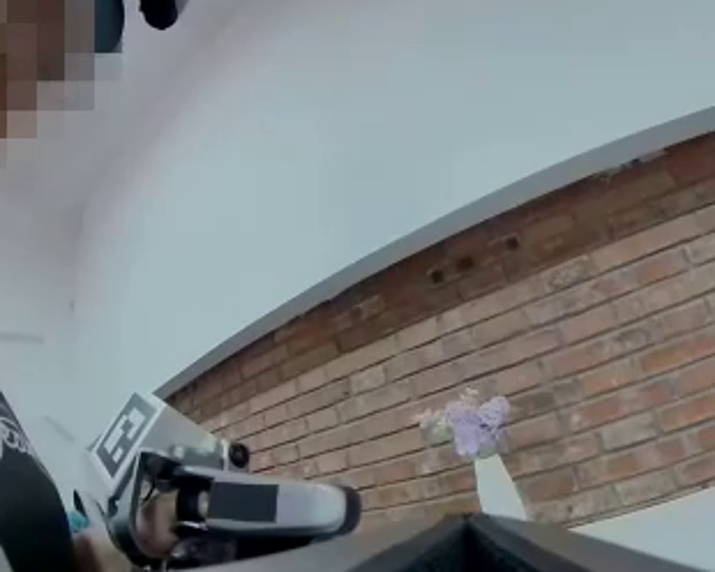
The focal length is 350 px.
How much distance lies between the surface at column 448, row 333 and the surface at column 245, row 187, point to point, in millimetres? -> 796 mm
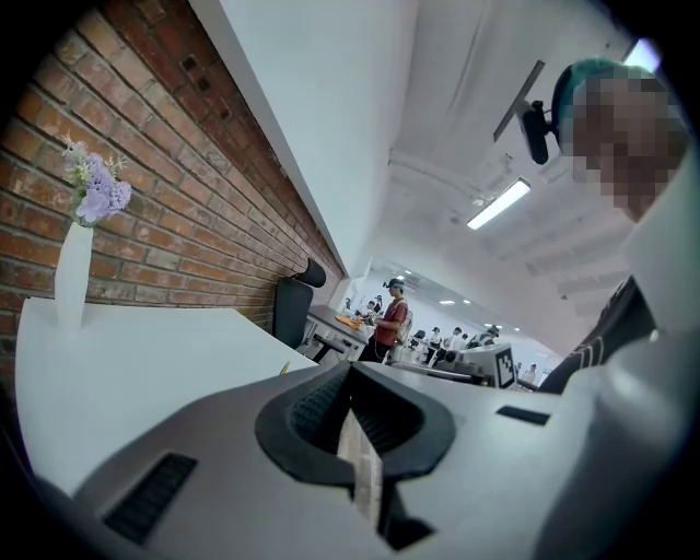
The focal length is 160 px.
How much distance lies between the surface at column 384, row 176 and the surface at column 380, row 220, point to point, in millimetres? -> 1444 mm
